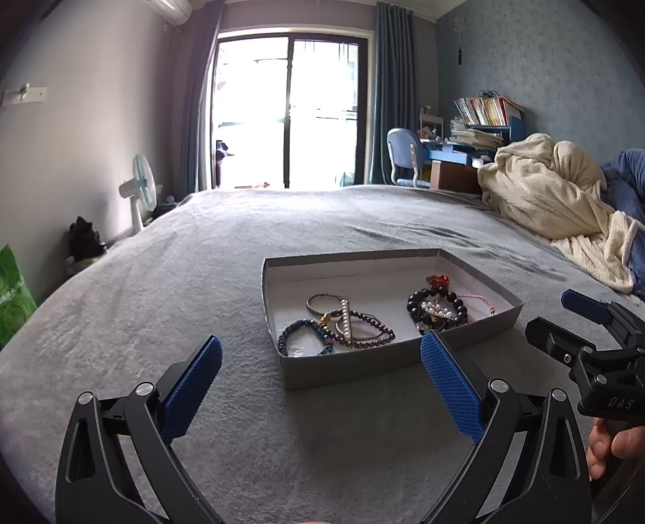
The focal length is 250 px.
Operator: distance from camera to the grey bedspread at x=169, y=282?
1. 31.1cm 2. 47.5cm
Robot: 1
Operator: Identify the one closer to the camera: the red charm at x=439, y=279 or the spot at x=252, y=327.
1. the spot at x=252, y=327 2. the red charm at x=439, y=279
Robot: 1
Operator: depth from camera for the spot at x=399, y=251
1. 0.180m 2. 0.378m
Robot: 2
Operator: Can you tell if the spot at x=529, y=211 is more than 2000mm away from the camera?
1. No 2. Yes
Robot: 1
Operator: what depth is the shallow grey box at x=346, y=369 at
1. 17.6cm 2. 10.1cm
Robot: 1
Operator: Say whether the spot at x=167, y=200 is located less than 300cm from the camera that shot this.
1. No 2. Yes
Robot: 2
